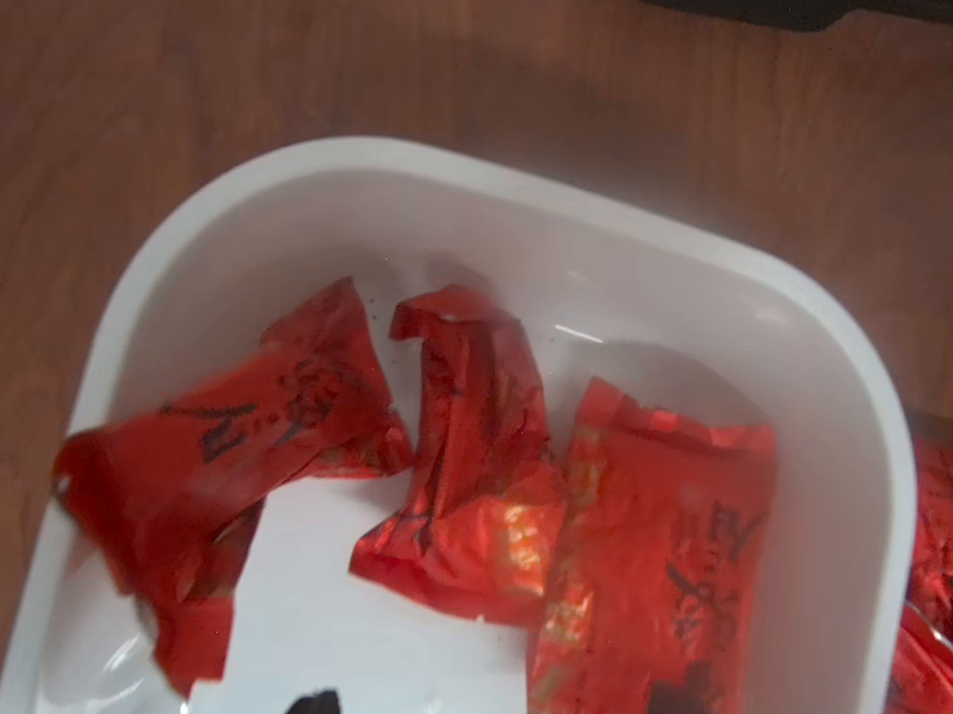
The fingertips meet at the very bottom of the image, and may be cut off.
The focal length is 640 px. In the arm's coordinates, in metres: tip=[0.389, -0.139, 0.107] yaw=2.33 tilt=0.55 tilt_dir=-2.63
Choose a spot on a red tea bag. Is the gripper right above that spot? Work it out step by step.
Red tea bag: at (459, 550)
Going straight down, the gripper lands at: (463, 580)
Gap right in the image ≈ -0.001 m
Gap up in the image ≈ 0.008 m
Image right, in the arm's axes = (cos(yaw), sin(yaw)) = (cos(2.33), sin(2.33)) = (-0.688, 0.725)
Image up, in the arm's axes = (-sin(yaw), cos(yaw)) = (-0.725, -0.688)
Move = gap right * image right + gap up * image up = -0.001 * (-0.688, 0.725) + 0.008 * (-0.725, -0.688) = (-0.005, -0.006) m
New position = tip + move = (0.389, -0.139) + (-0.005, -0.006) = (0.384, -0.145) m
Distance to move = sqrt((-0.005)^2 + (-0.006)^2) = 0.008 m
Lined up (within 0.02 m)? 0.008 < 0.02, so yes
